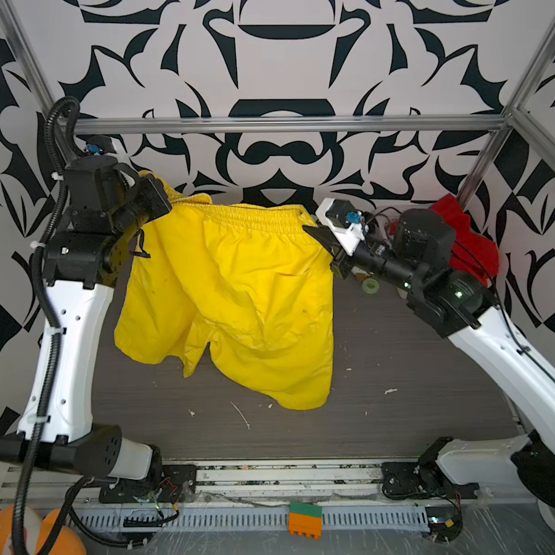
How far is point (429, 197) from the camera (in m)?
1.18
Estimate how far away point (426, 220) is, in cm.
44.9
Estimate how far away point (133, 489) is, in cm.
68.9
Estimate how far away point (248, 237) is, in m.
0.67
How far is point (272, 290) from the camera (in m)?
0.67
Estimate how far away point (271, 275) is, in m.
0.67
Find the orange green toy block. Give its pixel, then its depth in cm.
(305, 519), 70.6 cm
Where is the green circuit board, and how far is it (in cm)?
(444, 521), 72.2 cm
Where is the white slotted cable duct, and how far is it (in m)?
(265, 516), 0.717 m
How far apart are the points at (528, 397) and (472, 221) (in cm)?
84.2
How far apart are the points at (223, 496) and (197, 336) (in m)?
0.34
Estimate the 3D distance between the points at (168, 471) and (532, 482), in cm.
65.6
